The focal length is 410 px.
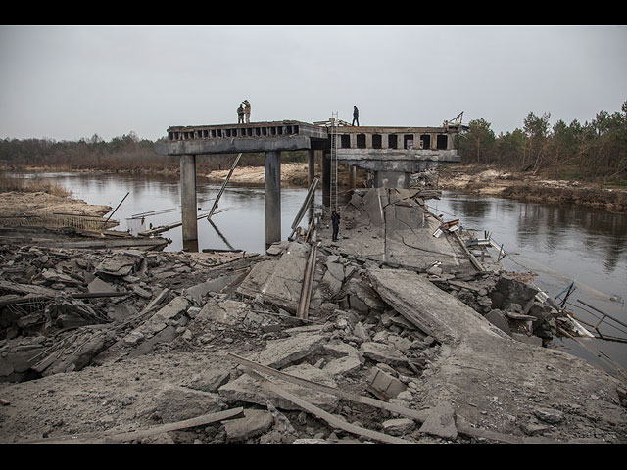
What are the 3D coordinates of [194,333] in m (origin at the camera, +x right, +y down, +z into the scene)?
(-2.46, 2.03, 8.53)

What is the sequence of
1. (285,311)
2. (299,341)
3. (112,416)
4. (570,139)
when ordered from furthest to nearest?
(570,139) → (285,311) → (299,341) → (112,416)

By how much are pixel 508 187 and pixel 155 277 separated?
47.3 m

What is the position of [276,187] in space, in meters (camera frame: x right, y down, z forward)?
(-1.80, -2.33, 20.28)

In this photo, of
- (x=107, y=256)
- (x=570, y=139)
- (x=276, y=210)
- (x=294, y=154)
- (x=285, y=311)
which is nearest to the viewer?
(x=285, y=311)

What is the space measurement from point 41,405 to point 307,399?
3737mm

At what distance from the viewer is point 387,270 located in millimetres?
10750

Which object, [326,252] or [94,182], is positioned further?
[94,182]

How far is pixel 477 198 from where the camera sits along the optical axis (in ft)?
154

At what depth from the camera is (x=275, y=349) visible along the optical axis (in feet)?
23.8

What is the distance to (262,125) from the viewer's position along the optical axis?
762 inches

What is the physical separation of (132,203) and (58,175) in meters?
41.8

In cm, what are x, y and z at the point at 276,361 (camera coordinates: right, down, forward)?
(-58, 201, 656)

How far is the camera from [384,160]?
1994 centimetres

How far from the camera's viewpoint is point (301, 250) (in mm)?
12500

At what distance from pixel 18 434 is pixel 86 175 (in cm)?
7817

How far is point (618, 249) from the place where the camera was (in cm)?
2372

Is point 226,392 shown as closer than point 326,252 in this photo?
Yes

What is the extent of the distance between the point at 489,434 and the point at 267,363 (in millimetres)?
3280

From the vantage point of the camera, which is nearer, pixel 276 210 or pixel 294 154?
pixel 276 210

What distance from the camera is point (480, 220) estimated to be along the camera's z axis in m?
32.5

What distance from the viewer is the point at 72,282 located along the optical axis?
10.9 meters

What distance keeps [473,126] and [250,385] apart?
249 ft
